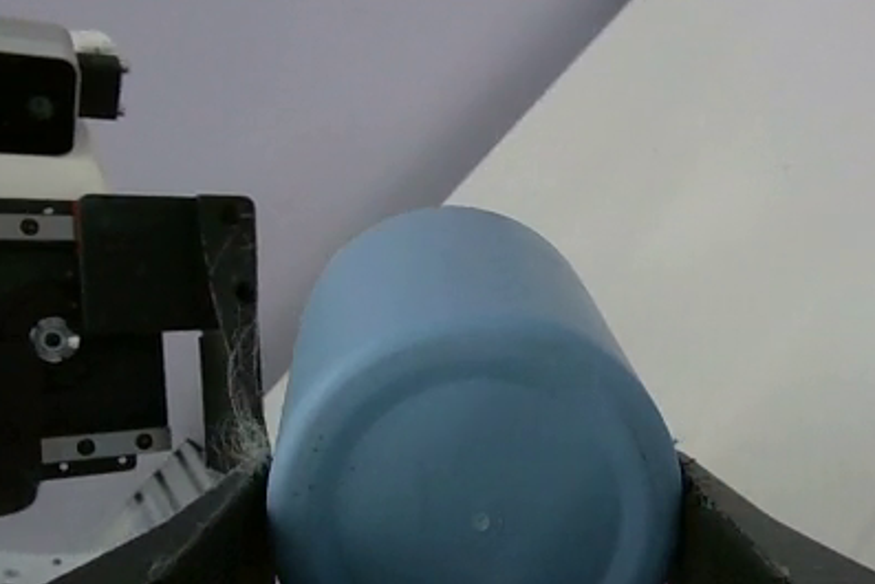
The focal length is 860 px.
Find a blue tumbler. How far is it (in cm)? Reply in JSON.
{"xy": [474, 488], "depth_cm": 11.8}
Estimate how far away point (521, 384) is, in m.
0.12
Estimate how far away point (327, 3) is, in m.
0.80
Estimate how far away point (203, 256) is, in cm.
30.6
